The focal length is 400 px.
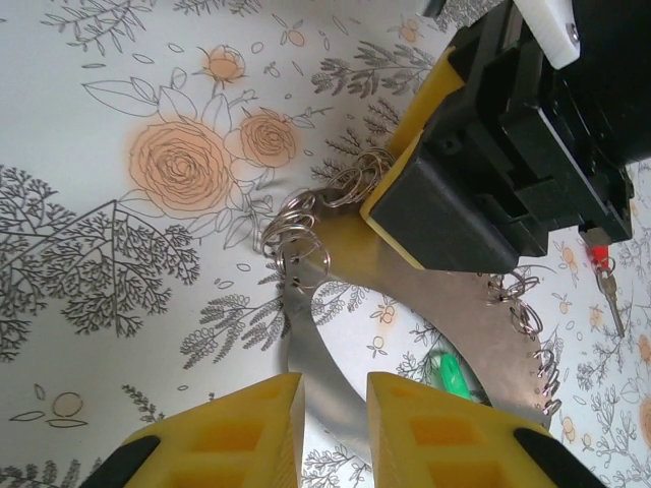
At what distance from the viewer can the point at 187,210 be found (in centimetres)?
15.3

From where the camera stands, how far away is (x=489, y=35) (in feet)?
0.442

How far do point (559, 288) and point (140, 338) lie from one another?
0.855ft

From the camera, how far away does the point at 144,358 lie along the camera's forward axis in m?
0.133

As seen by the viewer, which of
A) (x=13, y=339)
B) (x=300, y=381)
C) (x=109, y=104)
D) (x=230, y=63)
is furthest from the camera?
(x=230, y=63)

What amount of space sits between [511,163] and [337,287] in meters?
0.092

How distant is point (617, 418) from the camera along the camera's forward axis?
0.266 m

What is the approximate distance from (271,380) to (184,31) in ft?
0.524

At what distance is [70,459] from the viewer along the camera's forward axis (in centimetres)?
11.7

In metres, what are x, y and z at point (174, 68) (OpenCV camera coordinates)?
(-0.065, -0.074, 0.166)

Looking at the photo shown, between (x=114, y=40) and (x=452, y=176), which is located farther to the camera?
(x=114, y=40)

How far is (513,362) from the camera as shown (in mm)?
222

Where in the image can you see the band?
(307, 349)

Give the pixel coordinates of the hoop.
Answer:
[437,295]

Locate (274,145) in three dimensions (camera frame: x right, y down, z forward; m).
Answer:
(-0.025, -0.045, 0.181)

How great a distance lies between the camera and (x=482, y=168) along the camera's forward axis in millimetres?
128

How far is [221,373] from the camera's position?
0.474ft

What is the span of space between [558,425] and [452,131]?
0.208 m

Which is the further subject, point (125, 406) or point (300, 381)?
point (125, 406)
